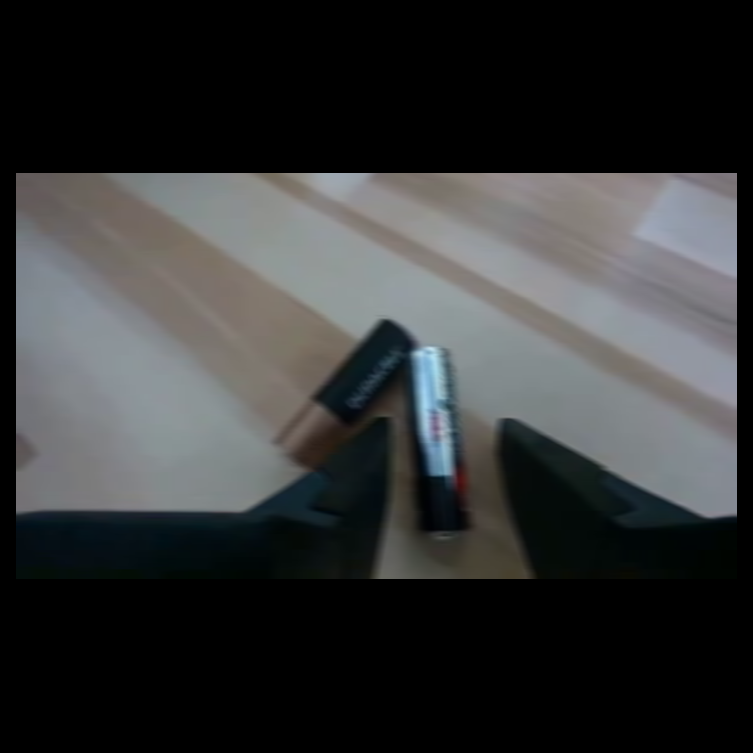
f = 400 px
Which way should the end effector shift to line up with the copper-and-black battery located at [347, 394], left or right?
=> left
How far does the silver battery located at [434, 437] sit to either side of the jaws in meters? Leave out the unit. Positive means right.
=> -0.003
